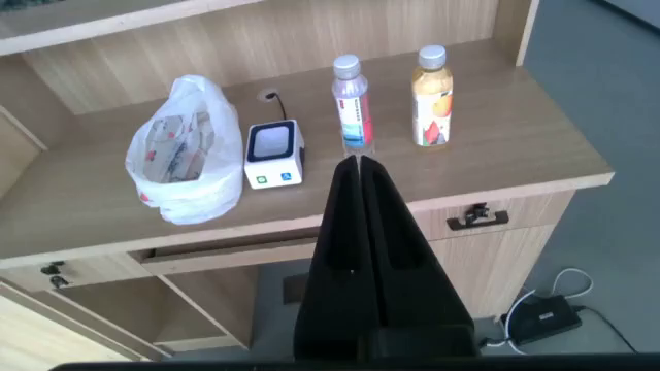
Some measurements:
the bottle at (431,75) width (centimeters):
5.9
estimated depth of the bag at (184,156) (centimeters):
71.4
the bottle at (431,75) len (centimeters):
17.4
